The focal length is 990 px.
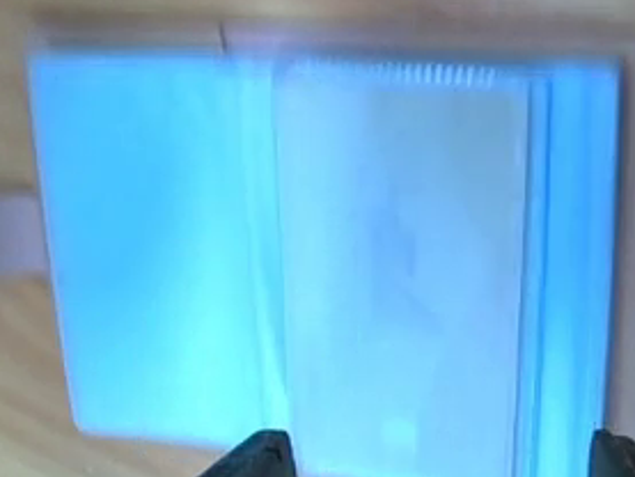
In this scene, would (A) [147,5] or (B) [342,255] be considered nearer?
(B) [342,255]

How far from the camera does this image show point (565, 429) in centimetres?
19.6

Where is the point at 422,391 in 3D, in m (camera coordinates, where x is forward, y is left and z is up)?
(0.211, -0.023, -0.033)

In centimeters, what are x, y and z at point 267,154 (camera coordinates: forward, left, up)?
(21.8, 1.0, 1.8)

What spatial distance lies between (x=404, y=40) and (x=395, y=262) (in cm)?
4.5

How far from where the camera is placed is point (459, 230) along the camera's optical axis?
0.199m

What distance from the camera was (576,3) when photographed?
186 mm

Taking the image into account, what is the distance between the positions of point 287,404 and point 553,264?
0.247ft

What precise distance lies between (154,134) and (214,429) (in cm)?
7.2

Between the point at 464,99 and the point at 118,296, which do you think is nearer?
the point at 464,99

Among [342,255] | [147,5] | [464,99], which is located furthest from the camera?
[147,5]

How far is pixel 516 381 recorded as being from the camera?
0.200 metres

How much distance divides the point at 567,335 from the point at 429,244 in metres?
0.034

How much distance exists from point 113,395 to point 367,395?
69mm

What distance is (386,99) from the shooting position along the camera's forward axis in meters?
0.200

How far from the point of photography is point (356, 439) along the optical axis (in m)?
0.223

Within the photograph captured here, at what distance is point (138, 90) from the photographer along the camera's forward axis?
0.232 m

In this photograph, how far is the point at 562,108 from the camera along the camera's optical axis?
0.600 feet

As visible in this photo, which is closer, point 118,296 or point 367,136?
point 367,136

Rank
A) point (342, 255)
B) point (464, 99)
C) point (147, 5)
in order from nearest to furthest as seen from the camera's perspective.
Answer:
point (464, 99), point (342, 255), point (147, 5)

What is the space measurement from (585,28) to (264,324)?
0.096 metres

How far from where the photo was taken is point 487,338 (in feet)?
0.659

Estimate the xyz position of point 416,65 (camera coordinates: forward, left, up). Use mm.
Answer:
(198, -20, 34)
